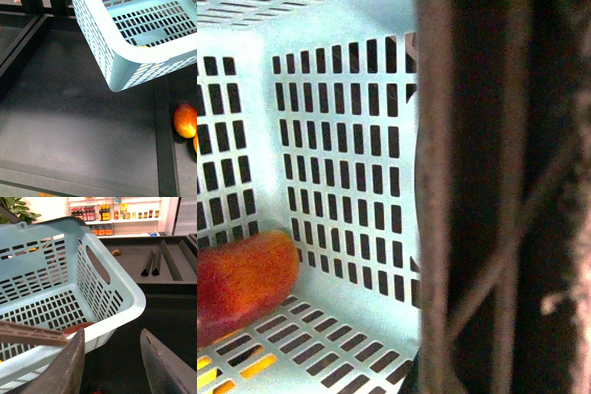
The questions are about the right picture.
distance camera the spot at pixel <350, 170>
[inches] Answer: 11.5 inches
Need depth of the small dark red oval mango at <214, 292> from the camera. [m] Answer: 0.276 metres
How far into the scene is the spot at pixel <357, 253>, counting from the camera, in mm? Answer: 307 millimetres
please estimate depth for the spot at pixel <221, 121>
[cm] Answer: 31.0 centimetres
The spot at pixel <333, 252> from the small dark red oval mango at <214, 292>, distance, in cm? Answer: 8.5 centimetres
